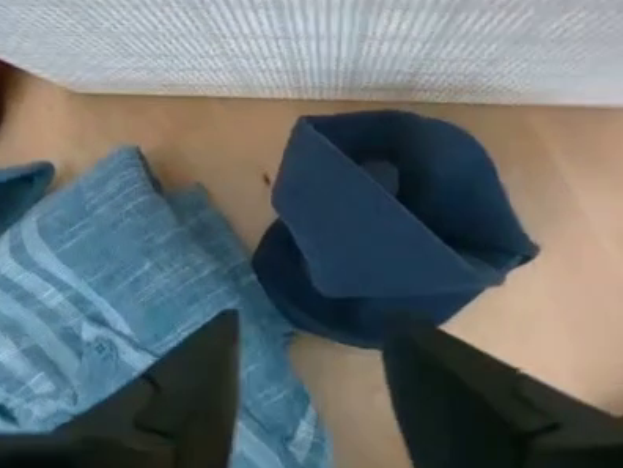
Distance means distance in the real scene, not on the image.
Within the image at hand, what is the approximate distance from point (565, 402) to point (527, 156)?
223 millimetres

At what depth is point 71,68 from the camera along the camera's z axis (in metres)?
0.225

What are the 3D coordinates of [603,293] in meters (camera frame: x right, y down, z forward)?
(0.141, 0.029, 0.262)

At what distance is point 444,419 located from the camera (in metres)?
0.078

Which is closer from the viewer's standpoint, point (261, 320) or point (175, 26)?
point (175, 26)

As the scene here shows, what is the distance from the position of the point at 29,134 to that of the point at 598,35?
10.73 inches

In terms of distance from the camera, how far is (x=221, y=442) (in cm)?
8.1

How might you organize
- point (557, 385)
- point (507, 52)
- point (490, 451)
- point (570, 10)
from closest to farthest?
point (490, 451), point (570, 10), point (507, 52), point (557, 385)

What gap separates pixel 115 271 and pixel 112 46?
0.311 ft

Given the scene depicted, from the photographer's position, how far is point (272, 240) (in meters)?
0.258

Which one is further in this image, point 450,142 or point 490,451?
point 450,142

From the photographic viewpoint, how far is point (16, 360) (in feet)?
0.712

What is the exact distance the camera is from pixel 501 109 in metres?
0.270

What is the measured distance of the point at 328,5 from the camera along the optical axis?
0.152 meters

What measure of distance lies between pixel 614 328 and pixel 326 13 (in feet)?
0.684

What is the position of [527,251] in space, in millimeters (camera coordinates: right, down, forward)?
(95, 8, 236)

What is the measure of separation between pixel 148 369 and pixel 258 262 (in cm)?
18.1

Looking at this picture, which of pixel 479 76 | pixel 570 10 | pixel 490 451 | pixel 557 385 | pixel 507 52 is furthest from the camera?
pixel 557 385

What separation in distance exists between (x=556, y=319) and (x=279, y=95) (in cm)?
17.7

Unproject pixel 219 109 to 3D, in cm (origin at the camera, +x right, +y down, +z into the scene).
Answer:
(-5.1, -6.8, 27.4)

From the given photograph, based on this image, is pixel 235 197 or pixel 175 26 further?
pixel 235 197

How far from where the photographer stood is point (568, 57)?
19.3 centimetres

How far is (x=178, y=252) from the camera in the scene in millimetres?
223
